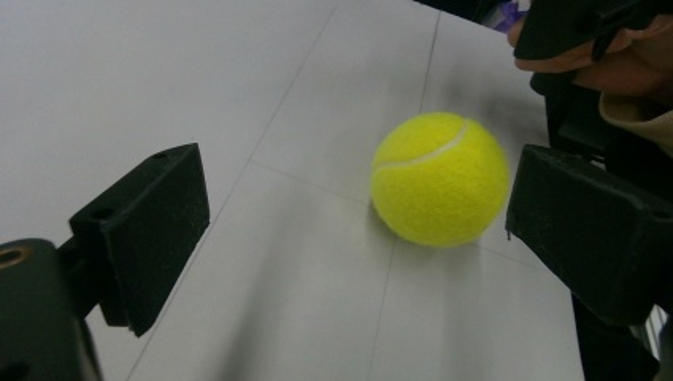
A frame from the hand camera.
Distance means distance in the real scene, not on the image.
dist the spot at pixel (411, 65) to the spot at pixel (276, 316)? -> I get 224 mm.
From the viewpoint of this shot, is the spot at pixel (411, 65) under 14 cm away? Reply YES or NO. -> NO
